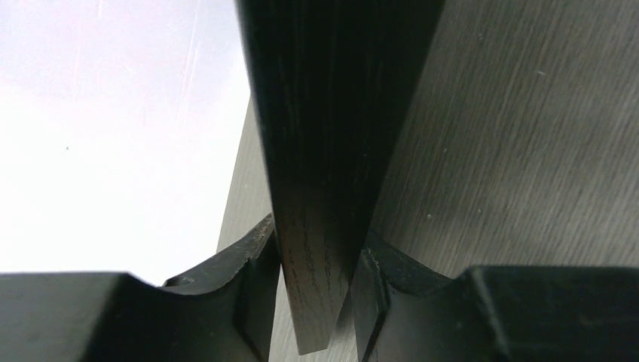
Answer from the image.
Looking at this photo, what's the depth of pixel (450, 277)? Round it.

Approximately 0.20 meters.

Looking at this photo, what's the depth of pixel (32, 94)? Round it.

Approximately 0.42 meters.

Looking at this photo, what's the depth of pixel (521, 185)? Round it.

Approximately 0.17 meters.

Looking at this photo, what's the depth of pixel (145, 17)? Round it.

Approximately 0.46 meters.

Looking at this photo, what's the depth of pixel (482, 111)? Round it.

Approximately 0.19 meters.

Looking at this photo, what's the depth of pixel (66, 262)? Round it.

Approximately 0.51 meters.

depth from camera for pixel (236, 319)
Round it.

Approximately 0.06 meters.

